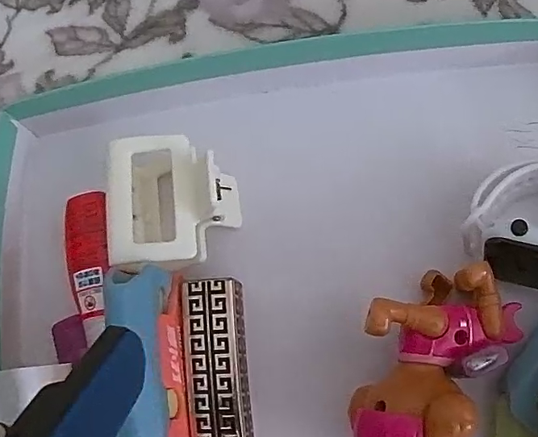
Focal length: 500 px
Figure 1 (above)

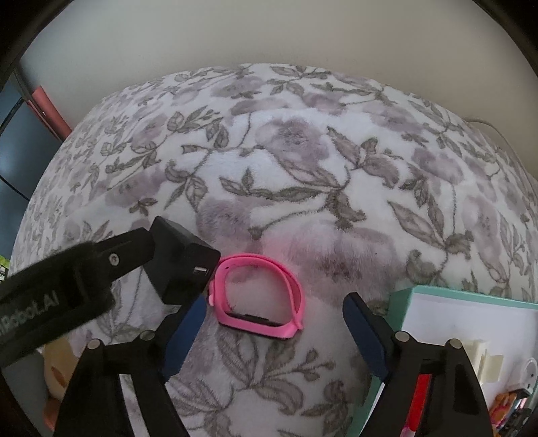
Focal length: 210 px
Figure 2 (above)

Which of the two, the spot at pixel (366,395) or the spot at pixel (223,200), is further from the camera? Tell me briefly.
Looks like the spot at pixel (223,200).
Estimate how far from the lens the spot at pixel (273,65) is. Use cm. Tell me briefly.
24.7 centimetres from the camera.
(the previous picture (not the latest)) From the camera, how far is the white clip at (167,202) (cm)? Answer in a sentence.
The camera is 18.4 centimetres from the white clip at (167,202).
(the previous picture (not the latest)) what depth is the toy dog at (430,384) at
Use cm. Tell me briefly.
Somewhere near 14.2 centimetres.
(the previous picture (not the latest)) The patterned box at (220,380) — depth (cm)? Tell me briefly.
Maybe 16.9 centimetres.
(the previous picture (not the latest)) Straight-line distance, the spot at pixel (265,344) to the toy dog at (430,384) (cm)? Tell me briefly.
6.7 centimetres or so.
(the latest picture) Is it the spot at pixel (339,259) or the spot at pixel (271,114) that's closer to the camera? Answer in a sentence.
The spot at pixel (339,259) is closest.
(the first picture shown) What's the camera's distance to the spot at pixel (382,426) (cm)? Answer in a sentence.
That's 13.7 centimetres.
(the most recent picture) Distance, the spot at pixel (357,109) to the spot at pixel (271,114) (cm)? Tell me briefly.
Somewhere around 9.7 centimetres.
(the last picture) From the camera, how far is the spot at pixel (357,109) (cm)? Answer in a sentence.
I'd say 18.6 centimetres.
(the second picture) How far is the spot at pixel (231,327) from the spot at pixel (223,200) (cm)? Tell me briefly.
Close to 9.2 centimetres.
